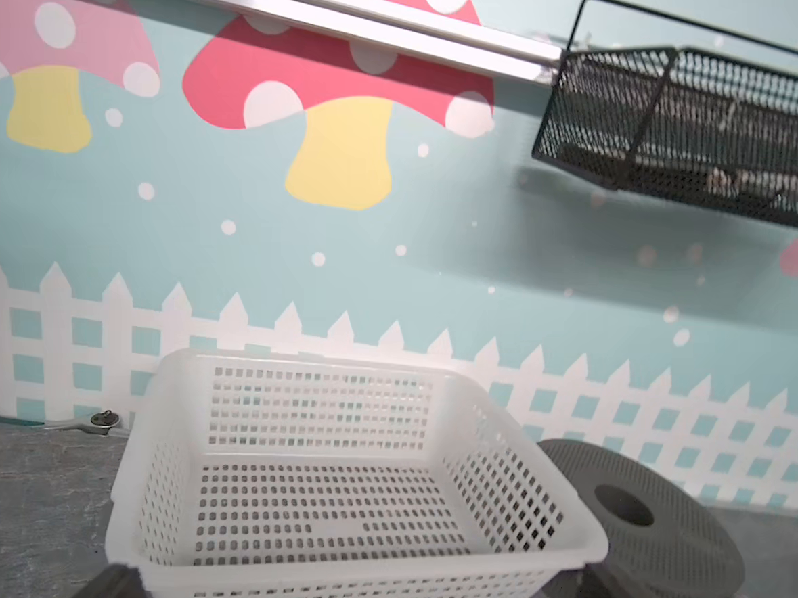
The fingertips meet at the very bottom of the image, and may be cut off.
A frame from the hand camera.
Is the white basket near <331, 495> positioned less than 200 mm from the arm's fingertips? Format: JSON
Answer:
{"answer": false}
